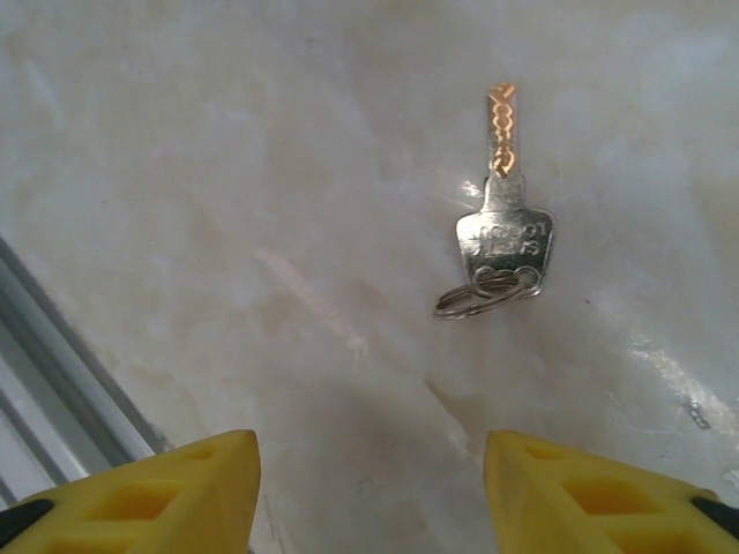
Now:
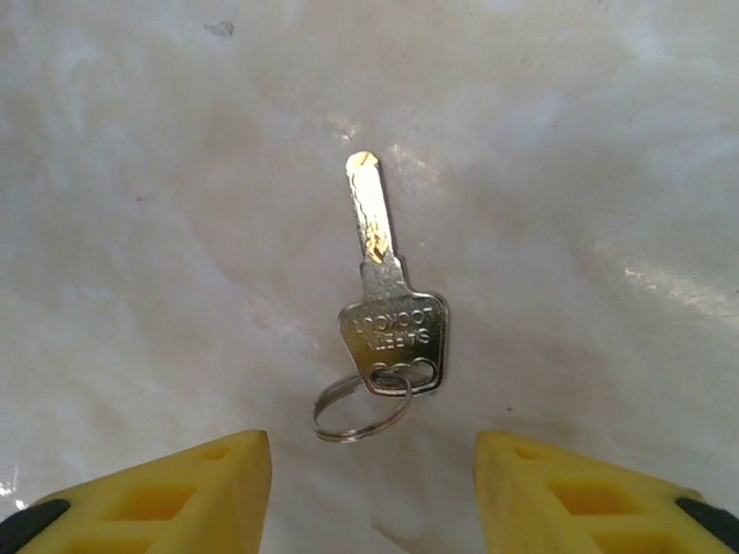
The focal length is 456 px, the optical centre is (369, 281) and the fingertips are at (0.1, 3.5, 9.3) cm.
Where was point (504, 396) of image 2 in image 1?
[586, 290]
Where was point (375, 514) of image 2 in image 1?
[431, 370]
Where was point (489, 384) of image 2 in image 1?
[577, 278]
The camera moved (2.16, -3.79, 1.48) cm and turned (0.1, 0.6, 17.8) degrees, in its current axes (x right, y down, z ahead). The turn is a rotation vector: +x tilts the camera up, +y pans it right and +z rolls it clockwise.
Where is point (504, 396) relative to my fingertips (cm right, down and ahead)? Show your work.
Same point in image 1: (586, 290)
Lens distortion: small
Corrected for the turn = (586, 290) rotated by (-0.1, -0.6, -17.8) degrees = (573, 225)
Parallax in y = 225 − 396 = -171 px
Pixels from centre = 225 − 281 = -56 px
Depth = (focal length × move down − pixels from centre × move ahead) / parallax = (456 × (-3.79) − (-56) × 1.48) / (-171) = (-1728.24 − (-82.88)) / (-171) = -1645.36 / (-171) = 9.6 cm
Right of the camera = (x − centre x) × depth / focal length = (504 − 369) × 9.6 / 456 = 2.8 cm
Down from the camera = (y − centre y) × depth / focal length = (396 − 281) × 9.6 / 456 = 2.4 cm
Offset = (right, down, depth) − fingertips = (2.8, 2.4, 9.6) − (0.1, 3.5, 9.3) = (2.7, -1.1, 0.3) cm
Between the fingers? maybe
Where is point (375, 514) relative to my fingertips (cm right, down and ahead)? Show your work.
Same point in image 1: (431, 370)
Lens distortion: small
Corrected for the turn = (431, 370) rotated by (-0.1, -0.6, -17.8) degrees = (451, 348)
Parallax in y = 348 − 514 = -166 px
Pixels from centre = 348 − 281 = 67 px
Depth = (focal length × move down − pixels from centre × move ahead) / parallax = (456 × (-3.79) − 67 × 1.48) / (-166) = (-1728.24 − 99.16) / (-166) = -1827.4 / (-166) = 11.0 cm
Right of the camera = (x − centre x) × depth / focal length = (375 − 369) × 11.0 / 456 = 0.1 cm
Down from the camera = (y − centre y) × depth / focal length = (514 − 281) × 11.0 / 456 = 5.6 cm
Offset = (right, down, depth) − fingertips = (0.1, 5.6, 11.0) − (0.1, 3.5, 9.3) = (0.0, 2.1, 1.7) cm
Between the fingers? no
